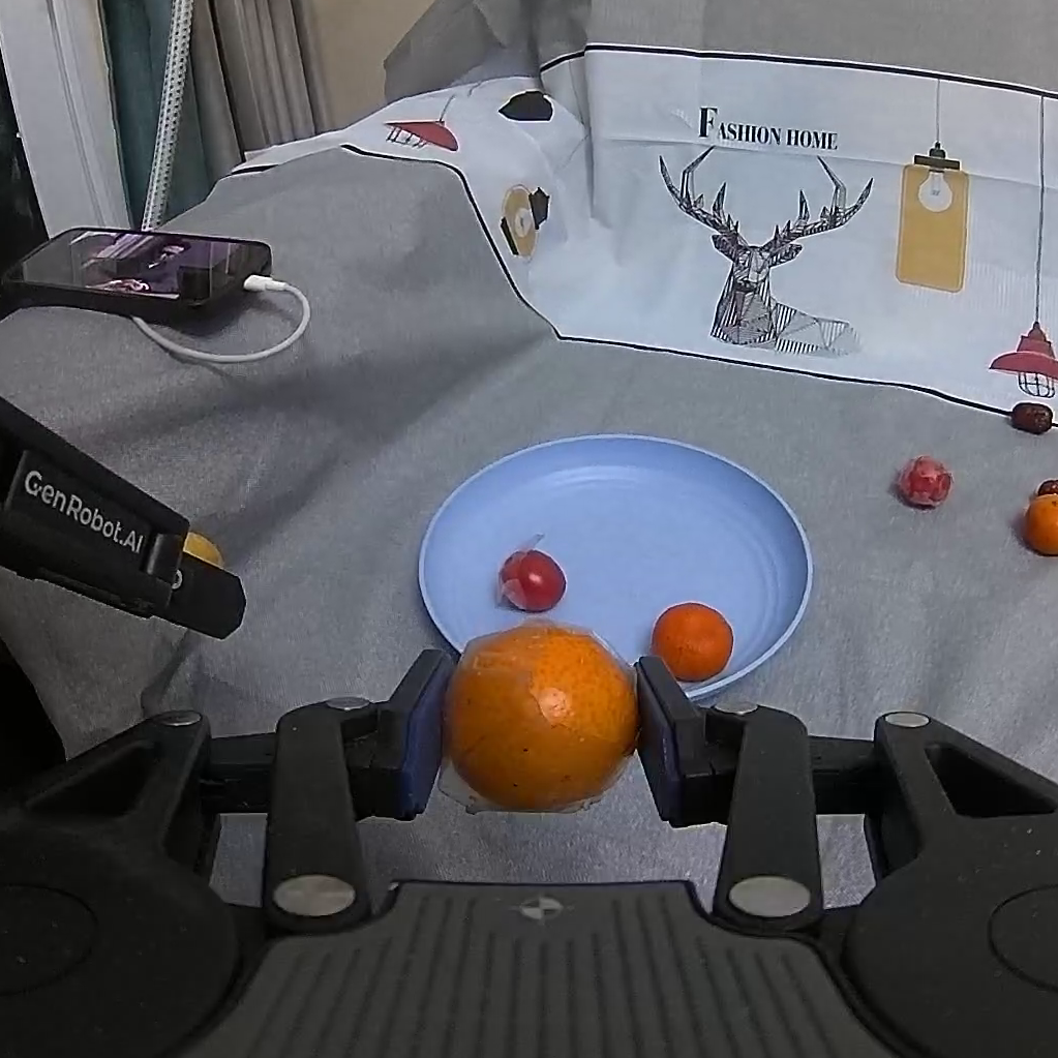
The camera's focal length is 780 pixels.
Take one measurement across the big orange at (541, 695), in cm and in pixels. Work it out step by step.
Physical size: about 3.1 cm
Endpoints: (541, 624), (541, 811)
Apparent size = 811 - 624 = 187 px
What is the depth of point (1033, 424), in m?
0.472
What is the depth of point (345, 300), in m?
0.431
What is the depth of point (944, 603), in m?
0.369
